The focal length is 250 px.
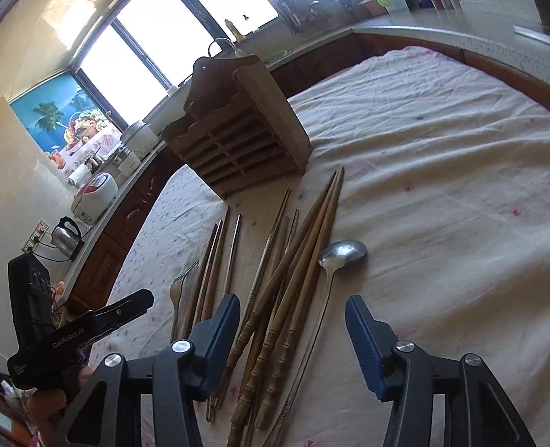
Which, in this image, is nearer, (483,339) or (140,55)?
(483,339)

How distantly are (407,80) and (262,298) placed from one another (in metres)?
0.37

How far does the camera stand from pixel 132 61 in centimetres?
160.6

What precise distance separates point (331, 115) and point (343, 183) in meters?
0.17

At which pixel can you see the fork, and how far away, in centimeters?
(176, 291), 26.7 centimeters

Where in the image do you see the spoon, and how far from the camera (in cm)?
[341, 253], 16.2 cm

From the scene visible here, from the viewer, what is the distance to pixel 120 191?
1.33 metres

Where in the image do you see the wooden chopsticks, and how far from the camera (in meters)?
(286, 305), 0.165 meters

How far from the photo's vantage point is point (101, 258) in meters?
0.96

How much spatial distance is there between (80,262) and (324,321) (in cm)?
115.8

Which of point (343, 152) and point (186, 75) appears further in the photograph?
point (186, 75)

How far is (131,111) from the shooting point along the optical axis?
1.97m

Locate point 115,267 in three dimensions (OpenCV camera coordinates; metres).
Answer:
(-0.793, 0.204, 1.012)

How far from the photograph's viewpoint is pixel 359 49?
96.2 centimetres

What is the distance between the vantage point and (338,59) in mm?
1027

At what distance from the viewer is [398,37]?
47.3cm

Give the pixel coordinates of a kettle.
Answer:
(65, 238)

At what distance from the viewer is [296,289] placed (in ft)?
0.56

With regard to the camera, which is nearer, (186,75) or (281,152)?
(281,152)

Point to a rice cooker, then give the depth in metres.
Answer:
(95, 196), 1.094 metres

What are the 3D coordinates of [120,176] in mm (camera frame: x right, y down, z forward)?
(-1231, -385, 1641)

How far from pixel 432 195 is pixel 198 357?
0.586 ft
